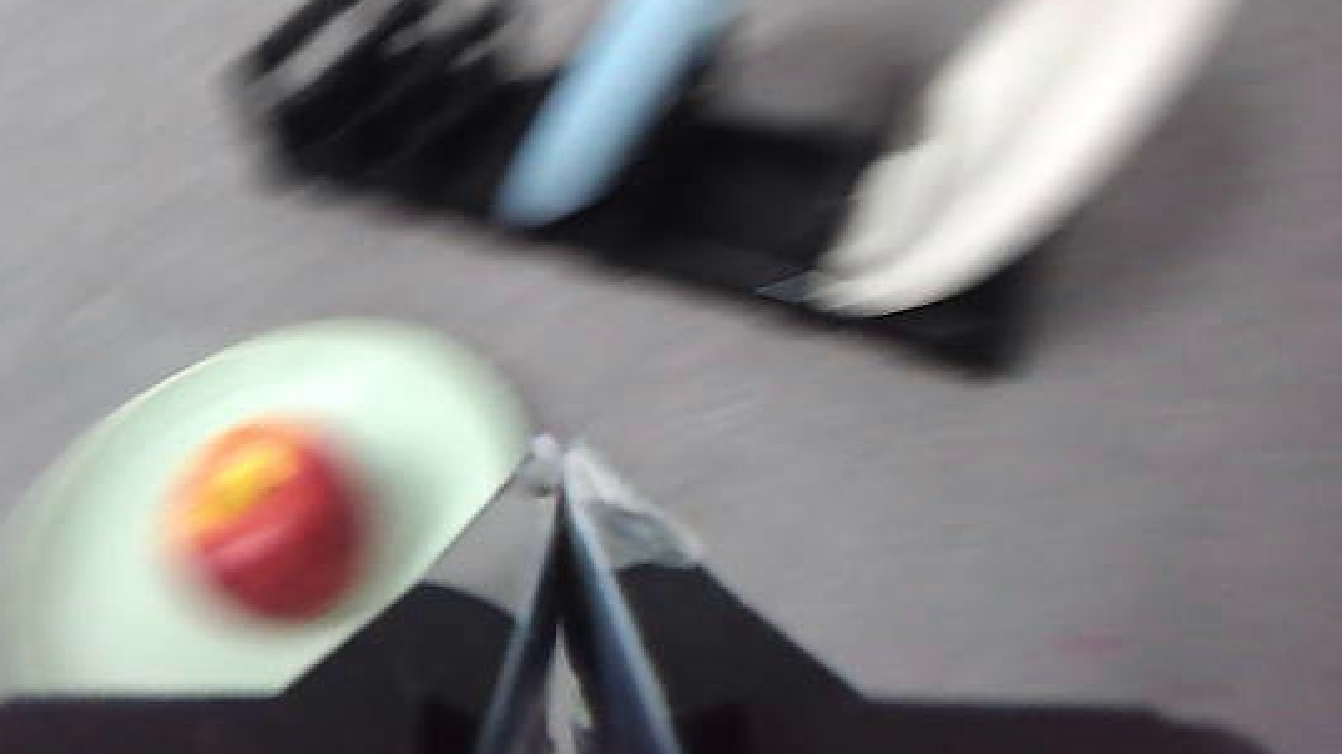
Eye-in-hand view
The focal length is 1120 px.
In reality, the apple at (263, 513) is 7.4 centimeters wide.
